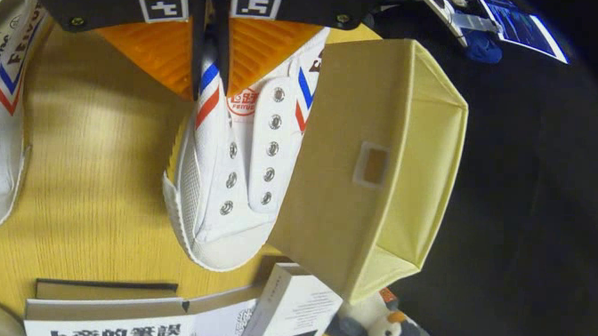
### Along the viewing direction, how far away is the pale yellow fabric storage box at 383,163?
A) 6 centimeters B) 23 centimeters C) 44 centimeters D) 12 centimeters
B

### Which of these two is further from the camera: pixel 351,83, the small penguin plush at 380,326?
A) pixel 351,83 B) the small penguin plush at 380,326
B

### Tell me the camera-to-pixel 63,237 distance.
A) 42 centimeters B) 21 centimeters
B

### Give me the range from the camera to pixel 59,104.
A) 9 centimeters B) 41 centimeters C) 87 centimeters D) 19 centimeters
D

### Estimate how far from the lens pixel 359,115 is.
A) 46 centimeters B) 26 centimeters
B

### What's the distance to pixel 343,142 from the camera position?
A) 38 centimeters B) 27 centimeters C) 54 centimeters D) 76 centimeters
B

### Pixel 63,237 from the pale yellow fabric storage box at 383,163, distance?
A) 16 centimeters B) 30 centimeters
B

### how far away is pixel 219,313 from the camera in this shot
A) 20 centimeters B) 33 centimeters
B

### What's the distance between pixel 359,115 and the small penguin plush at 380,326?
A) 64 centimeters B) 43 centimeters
B

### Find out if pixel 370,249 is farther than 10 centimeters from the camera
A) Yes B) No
A

